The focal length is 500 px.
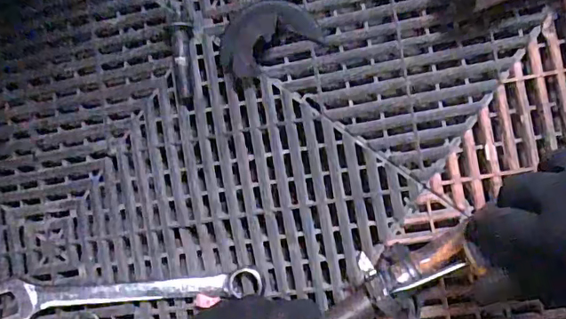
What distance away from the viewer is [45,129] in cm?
39.5

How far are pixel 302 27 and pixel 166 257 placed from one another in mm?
196

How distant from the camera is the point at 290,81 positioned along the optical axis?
368mm

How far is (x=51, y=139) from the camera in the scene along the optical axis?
1.292ft

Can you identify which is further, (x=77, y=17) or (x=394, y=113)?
(x=77, y=17)

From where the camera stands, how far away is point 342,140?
35.9cm

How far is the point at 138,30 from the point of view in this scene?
39.0 cm

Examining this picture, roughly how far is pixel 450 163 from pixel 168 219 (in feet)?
0.68

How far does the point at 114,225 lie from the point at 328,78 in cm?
19.5

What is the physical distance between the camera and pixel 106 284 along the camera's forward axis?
1.246 ft

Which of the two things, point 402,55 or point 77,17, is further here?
point 77,17

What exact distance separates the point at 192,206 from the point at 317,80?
13.1 cm

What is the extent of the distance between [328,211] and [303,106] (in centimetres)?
7.8

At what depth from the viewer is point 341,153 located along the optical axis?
35.9cm

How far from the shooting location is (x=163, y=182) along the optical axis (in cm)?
37.6

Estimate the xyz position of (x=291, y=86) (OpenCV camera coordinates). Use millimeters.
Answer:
(7, -53, 367)

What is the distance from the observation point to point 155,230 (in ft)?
1.24

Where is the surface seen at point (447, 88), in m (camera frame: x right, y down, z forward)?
(0.115, -0.050, 0.347)

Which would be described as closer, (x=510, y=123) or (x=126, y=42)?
(x=510, y=123)

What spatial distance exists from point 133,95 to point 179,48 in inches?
2.13

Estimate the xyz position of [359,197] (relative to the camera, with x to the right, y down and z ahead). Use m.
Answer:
(0.055, 0.027, 0.357)
